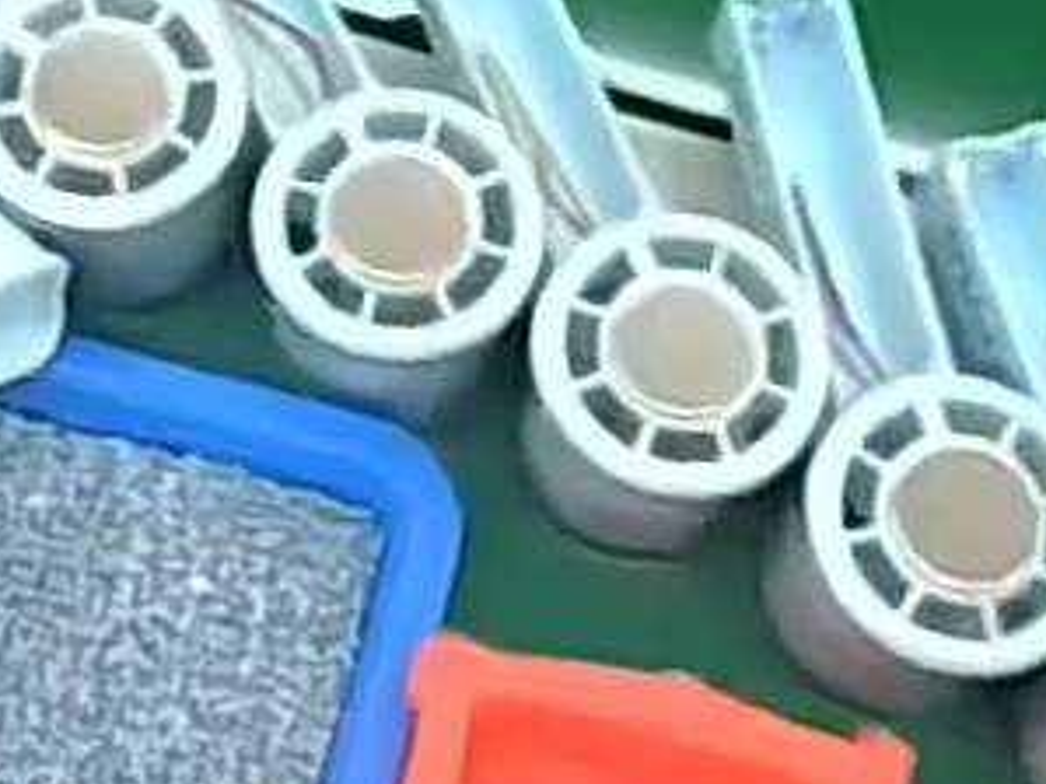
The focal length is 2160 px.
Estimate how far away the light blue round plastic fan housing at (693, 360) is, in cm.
44.8
